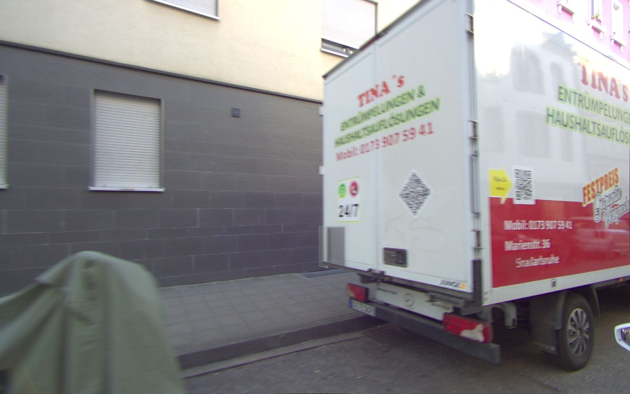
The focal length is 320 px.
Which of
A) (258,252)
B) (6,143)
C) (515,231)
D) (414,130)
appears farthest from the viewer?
(258,252)

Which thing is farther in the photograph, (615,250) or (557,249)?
(615,250)

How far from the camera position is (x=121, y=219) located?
4816 mm

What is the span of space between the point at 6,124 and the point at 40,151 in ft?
1.48

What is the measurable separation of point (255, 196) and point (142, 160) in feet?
6.21

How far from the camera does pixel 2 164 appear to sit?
4.14 meters

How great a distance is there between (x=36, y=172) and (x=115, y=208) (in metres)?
1.02

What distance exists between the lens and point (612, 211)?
341cm

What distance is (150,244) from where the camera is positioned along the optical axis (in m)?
5.00

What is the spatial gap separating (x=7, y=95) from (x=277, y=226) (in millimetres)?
4170

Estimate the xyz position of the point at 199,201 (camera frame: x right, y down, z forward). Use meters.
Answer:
(-1.98, 0.03, 5.39)

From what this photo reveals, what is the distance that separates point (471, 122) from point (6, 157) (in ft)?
17.8

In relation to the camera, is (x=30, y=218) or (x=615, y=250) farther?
(x=30, y=218)

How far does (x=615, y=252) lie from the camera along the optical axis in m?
3.37

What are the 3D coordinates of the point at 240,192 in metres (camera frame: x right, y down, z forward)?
(-1.37, -0.12, 5.76)

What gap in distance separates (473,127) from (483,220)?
2.10ft

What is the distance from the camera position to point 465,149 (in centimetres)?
232

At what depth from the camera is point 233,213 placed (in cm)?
568

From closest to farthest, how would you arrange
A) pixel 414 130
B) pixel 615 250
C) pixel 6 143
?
pixel 414 130
pixel 615 250
pixel 6 143

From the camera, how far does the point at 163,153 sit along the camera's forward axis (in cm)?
511

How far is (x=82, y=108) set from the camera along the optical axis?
4.57 metres

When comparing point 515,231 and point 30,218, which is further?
point 30,218

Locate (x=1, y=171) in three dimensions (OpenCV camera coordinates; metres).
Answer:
(-4.08, -0.34, 4.16)
